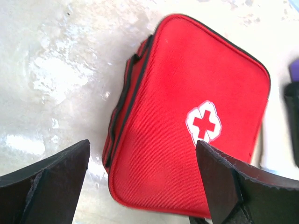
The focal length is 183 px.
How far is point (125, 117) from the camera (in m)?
0.216
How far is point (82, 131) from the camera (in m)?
0.282
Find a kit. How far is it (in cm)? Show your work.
Location: (187, 116)
Edge pixels: (160, 211), (211, 29)
Apparent size = √((211 - 160)² + (211 - 29)²) = 189 px
Physical size ≈ 24.9 cm
Distance = focal length · physical size / apparent size = 183 · 24.9 / 189 = 24.1 cm
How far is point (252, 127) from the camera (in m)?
0.278
